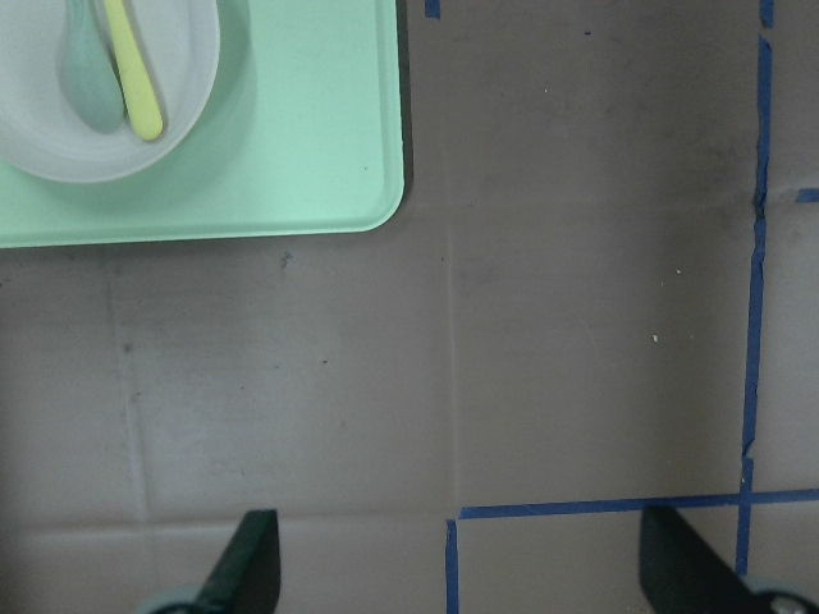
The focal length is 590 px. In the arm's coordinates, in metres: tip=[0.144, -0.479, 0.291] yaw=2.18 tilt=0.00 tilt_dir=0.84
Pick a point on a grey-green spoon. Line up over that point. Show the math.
Grey-green spoon: pixel (90, 77)
Going straight down, the gripper lands at: (429, 346)
Error right in the image ~ -0.234 m
Error up in the image ~ 0.199 m
Image right, in the arm's axes = (cos(yaw), sin(yaw)) = (cos(2.18), sin(2.18)) = (-0.572, 0.820)
Image up, in the arm's axes = (-sin(yaw), cos(yaw)) = (-0.820, -0.572)
Move = error right * image right + error up * image up = -0.234 * (-0.572, 0.820) + 0.199 * (-0.820, -0.572) = (-0.029, -0.306) m
Target = tip + move = (0.144, -0.479) + (-0.029, -0.306) = (0.115, -0.785) m
Distance to move = sqrt((-0.029)**2 + (-0.306)**2) = 0.307 m
Lined up to begin with (within 0.02 m)? 0.307 >= 0.02, so no
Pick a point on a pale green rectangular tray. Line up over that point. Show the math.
Pale green rectangular tray: pixel (294, 150)
Going straight down, the gripper lands at: (429, 346)
Error right in the image ~ -0.095 m
Error up in the image ~ 0.147 m
Image right, in the arm's axes = (cos(yaw), sin(yaw)) = (cos(2.18), sin(2.18)) = (-0.572, 0.820)
Image up, in the arm's axes = (-sin(yaw), cos(yaw)) = (-0.820, -0.572)
Move = error right * image right + error up * image up = -0.095 * (-0.572, 0.820) + 0.147 * (-0.820, -0.572) = (-0.066, -0.162) m
Target = tip + move = (0.144, -0.479) + (-0.066, -0.162) = (0.078, -0.641) m
Distance to move = sqrt((-0.066)**2 + (-0.162)**2) = 0.175 m
Lined up to begin with (within 0.02 m)? 0.175 >= 0.02, so no
